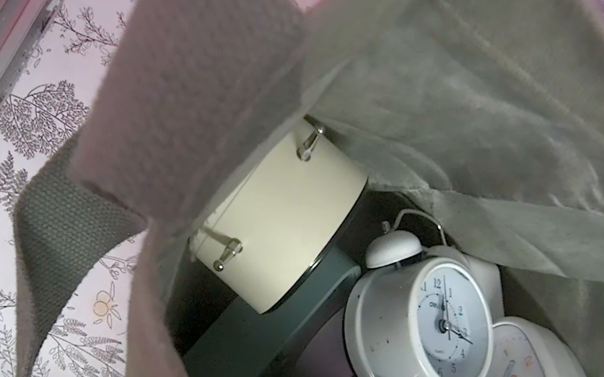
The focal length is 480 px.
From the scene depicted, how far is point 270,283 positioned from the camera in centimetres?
21.4

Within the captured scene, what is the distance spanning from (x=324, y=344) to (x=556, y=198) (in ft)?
0.494

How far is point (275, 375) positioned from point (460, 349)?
0.103 meters

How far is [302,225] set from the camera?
211mm

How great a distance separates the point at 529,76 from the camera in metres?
0.119

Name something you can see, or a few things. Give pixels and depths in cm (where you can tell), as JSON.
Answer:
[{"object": "cream drum-shaped clock", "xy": [283, 225], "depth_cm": 21.0}, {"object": "pale twin-bell clock", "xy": [423, 322]}, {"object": "coarse woven strap handle", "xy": [180, 83]}]

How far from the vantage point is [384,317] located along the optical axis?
247 mm

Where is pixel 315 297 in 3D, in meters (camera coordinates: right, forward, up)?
(0.007, 0.257, -0.056)

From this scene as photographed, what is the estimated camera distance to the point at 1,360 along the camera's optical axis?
1.087 feet

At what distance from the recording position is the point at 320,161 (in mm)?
219

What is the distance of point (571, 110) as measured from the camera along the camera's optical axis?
4.84 inches

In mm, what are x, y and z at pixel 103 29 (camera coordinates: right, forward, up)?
(-148, 382, 107)

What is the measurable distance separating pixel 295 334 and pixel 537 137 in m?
0.161

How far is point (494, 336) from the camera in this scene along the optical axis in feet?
0.871
